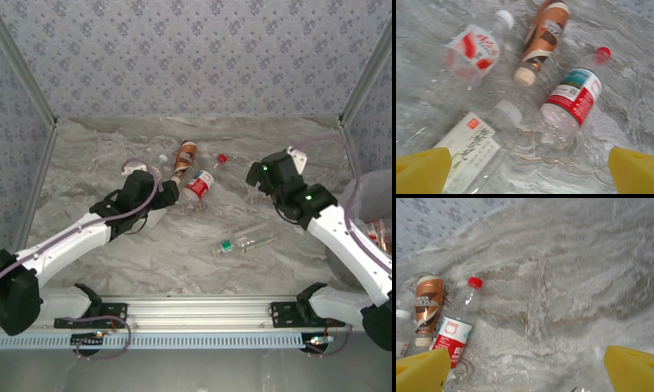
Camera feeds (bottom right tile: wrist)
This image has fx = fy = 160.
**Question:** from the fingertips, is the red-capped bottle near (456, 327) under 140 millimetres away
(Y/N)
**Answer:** N

